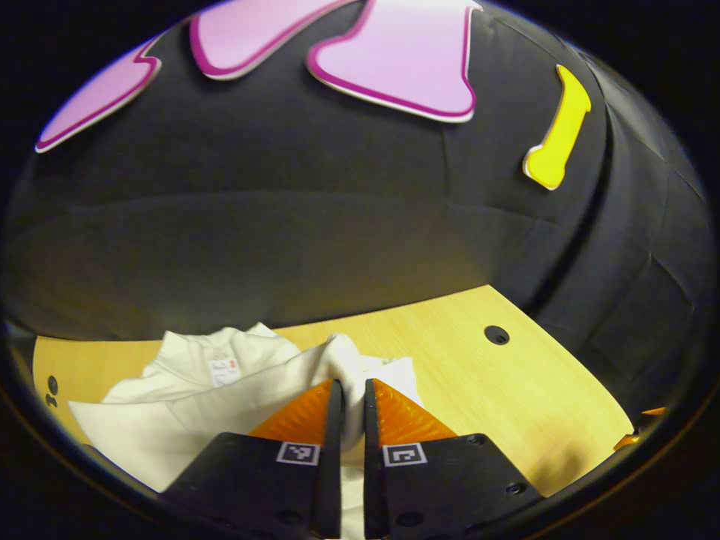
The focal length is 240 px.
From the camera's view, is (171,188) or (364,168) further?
(364,168)

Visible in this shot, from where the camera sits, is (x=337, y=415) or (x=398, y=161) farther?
(x=398, y=161)

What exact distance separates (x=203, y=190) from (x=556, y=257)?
0.76m

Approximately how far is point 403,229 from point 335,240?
77 millimetres

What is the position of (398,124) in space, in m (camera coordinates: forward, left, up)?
(0.155, -0.031, 0.131)

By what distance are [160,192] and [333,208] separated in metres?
0.14

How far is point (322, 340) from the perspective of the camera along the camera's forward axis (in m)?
0.32

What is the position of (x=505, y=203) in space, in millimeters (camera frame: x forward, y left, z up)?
(292, -211, 111)

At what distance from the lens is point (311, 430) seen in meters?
0.07

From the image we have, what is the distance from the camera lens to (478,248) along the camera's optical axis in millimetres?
352

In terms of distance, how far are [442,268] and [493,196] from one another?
0.478 ft

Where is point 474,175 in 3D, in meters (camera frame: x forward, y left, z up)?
(0.229, -0.128, 0.122)

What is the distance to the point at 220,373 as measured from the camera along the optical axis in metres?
0.23

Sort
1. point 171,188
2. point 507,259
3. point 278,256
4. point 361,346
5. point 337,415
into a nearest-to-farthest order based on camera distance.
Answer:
point 337,415 → point 171,188 → point 278,256 → point 361,346 → point 507,259

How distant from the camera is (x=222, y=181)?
0.453ft

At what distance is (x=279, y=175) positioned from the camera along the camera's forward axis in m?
0.15

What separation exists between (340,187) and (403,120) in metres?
0.08

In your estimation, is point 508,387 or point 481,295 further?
point 481,295

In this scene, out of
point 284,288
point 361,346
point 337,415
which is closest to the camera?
point 337,415

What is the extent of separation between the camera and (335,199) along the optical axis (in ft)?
0.63

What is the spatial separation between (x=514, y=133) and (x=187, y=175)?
0.34 metres

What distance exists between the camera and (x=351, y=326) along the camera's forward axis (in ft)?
1.15

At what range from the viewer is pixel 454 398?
0.25 meters
